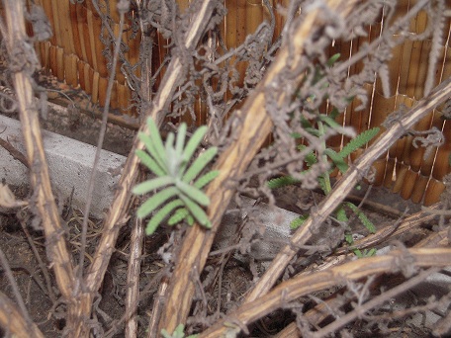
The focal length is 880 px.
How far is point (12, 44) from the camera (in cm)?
35.4
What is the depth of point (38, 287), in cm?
52.5
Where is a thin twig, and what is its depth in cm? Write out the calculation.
Position in the image: (39, 262)
Edge pixels: (19, 217), (55, 300)
Apparent span = √((55 - 19)² + (300 - 217)²) = 90 px
Actual span ≈ 4.7 cm
Depth = focal length × actual span / apparent span = 880 × 4.7 / 90 = 46.0 cm
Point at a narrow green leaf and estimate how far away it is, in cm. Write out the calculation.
Position in the image: (155, 137)
Edge pixels: (148, 118), (162, 158)
Apparent span = √((162 - 148)² + (158 - 118)²) = 42 px
Actual span ≈ 1.6 cm
Depth = focal length × actual span / apparent span = 880 × 1.6 / 42 = 33.5 cm
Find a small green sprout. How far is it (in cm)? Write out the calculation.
Position in the image: (174, 177)
Edge pixels: (175, 222), (180, 125)
Apparent span = √((180 - 175)² + (222 - 125)²) = 97 px
Actual span ≈ 3.7 cm
Depth = focal length × actual span / apparent span = 880 × 3.7 / 97 = 33.6 cm
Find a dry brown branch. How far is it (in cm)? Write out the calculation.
Position in the image: (391, 231)
Edge pixels: (335, 254), (439, 207)
Apparent span = √((439 - 335)² + (254 - 207)²) = 114 px
Actual span ≈ 5.7 cm
Depth = focal length × actual span / apparent span = 880 × 5.7 / 114 = 44.0 cm
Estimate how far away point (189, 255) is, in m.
0.372
